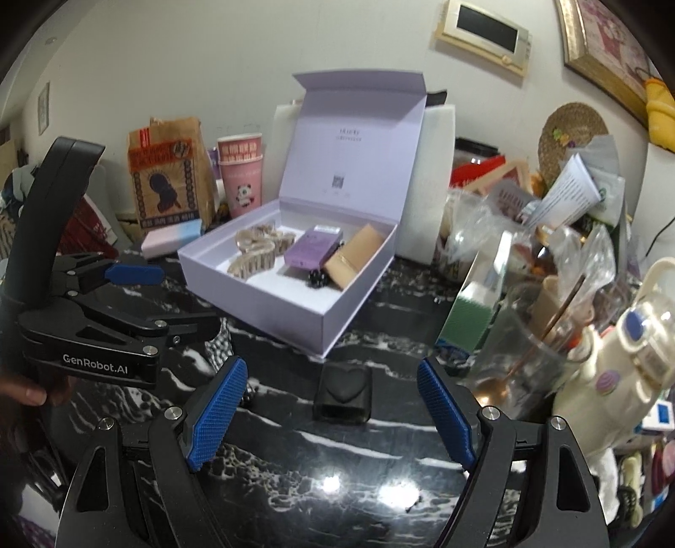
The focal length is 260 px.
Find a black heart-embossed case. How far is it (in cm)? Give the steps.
Position in the image: (343, 394)
Opposite edges: (316, 391), (372, 396)
Span in the image = sqrt((372 - 316)^2 + (396 - 391)^2) = 56 px
True span ≈ 4.3 cm
Distance = focal length * true span / span in the image = 260 * 4.3 / 56 = 20.0 cm
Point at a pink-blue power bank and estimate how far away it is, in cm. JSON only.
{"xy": [171, 238], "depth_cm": 38.5}
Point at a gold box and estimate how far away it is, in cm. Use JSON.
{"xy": [355, 257], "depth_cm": 31.0}
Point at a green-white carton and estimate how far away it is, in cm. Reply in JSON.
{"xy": [477, 308], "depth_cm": 21.3}
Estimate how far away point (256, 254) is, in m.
0.331
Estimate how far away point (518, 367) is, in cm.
14.1
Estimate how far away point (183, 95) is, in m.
0.563
